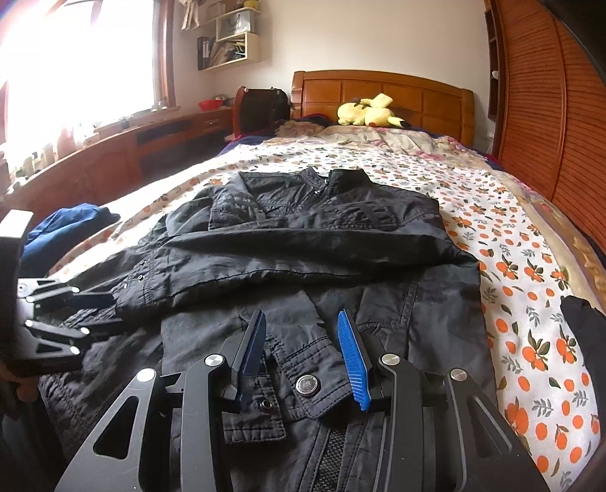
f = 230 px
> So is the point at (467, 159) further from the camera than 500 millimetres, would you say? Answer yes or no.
yes
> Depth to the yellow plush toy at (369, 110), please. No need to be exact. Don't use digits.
one thousand three hundred fifty-one millimetres
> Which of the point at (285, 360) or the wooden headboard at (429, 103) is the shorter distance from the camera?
the point at (285, 360)
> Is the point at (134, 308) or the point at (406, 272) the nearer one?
the point at (134, 308)
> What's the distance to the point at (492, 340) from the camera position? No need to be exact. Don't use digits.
one hundred eighty-one millimetres
